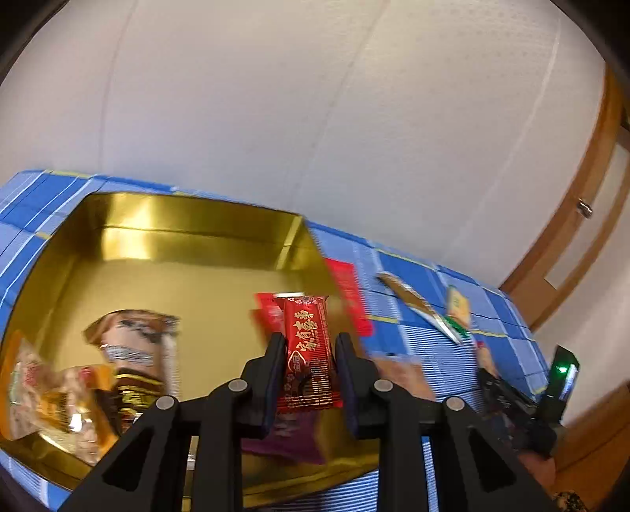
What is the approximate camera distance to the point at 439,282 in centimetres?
43.3

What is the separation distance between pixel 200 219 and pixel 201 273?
70 mm

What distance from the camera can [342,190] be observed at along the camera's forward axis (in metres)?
0.404

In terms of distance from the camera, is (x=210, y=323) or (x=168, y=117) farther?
(x=168, y=117)

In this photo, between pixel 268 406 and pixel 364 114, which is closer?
pixel 268 406

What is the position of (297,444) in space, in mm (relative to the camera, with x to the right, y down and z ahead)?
(-8, 105, 123)

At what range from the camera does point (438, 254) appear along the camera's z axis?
0.533 metres

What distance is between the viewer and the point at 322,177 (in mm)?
384

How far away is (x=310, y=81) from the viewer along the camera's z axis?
27.2cm

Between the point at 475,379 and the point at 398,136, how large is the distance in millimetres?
404

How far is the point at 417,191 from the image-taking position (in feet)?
1.364

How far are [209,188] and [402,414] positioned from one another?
41.2 cm

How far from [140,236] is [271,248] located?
0.168m

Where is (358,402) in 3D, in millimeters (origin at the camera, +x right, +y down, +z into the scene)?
(16, 45, 74)

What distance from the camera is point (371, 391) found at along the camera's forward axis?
0.076 metres

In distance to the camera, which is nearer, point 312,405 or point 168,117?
point 312,405

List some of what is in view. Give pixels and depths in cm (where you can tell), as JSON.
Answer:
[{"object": "purple pack", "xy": [291, 437], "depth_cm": 12.5}, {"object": "gold tin box", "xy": [189, 229], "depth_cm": 26.0}, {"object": "red snack bar", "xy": [307, 347], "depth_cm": 11.8}, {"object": "clear orange pack", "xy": [47, 398]}, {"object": "brown wrapped snack", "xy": [134, 347], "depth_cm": 12.0}]

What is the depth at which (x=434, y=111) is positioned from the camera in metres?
0.307
